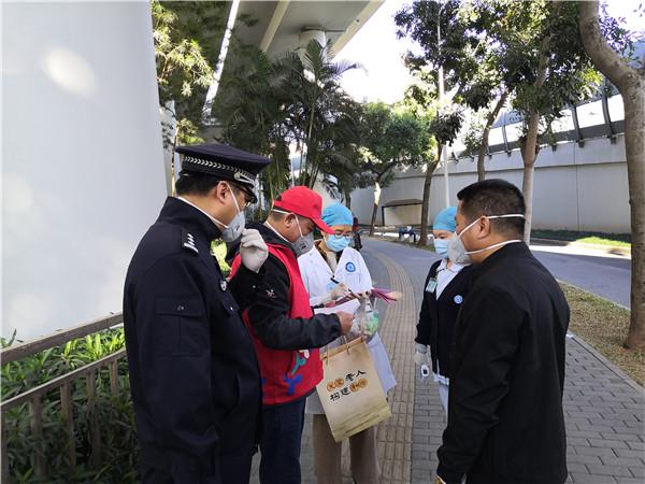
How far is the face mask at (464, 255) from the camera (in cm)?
149.8
